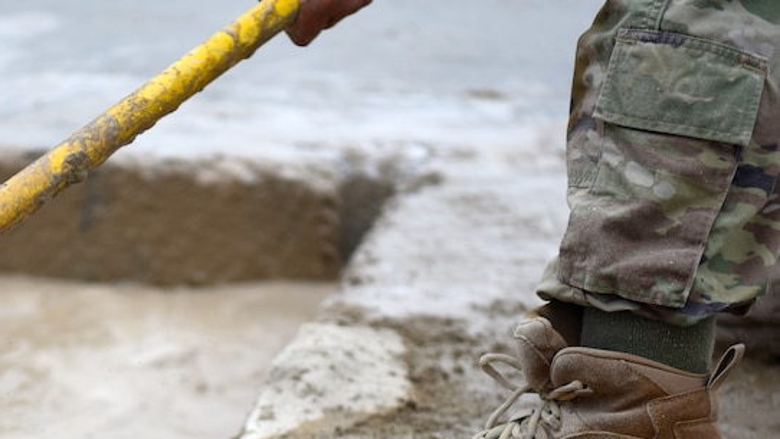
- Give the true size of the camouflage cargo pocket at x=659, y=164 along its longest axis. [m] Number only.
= 0.19
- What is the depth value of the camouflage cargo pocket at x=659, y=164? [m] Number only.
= 1.24
